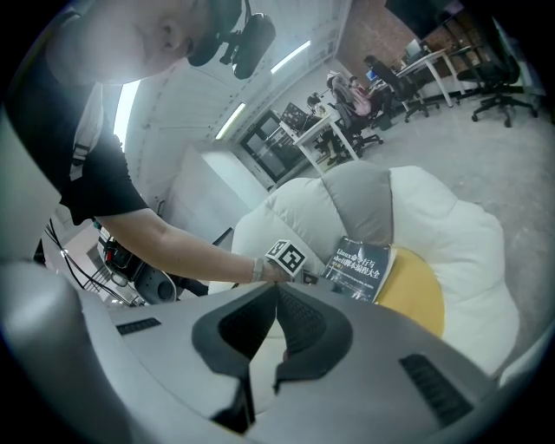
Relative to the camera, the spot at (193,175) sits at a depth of 130 inches.
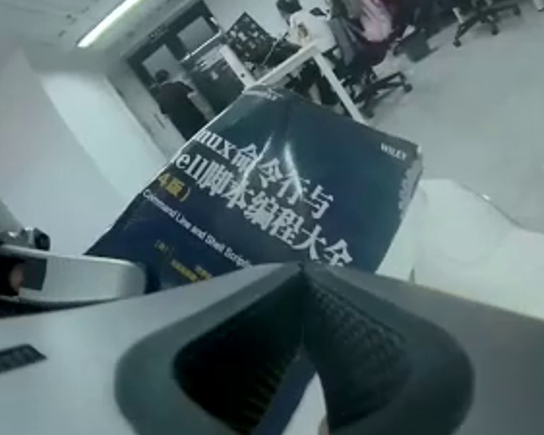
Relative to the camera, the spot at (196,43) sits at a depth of 173 inches.
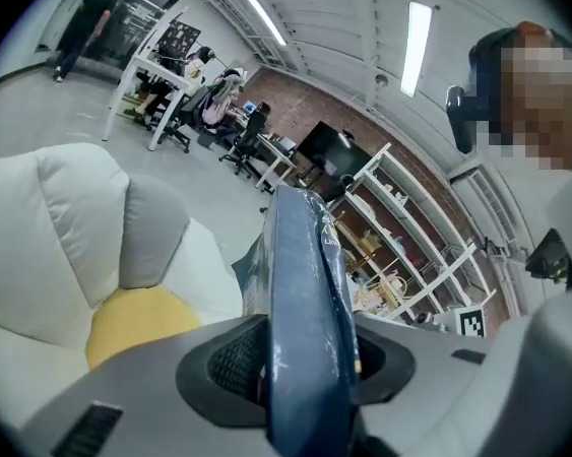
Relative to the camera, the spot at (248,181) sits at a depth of 105 inches.
